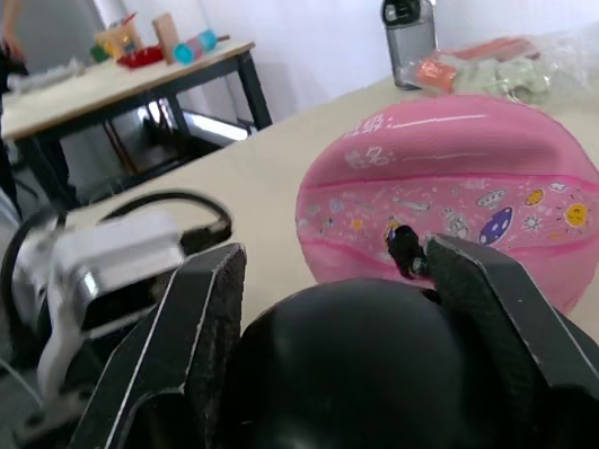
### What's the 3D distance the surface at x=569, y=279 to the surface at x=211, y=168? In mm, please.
578 millimetres

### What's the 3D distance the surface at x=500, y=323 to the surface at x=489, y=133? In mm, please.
194 millimetres

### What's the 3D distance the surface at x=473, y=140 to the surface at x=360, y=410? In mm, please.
212 millimetres

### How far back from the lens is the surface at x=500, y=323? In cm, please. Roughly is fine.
6 centimetres

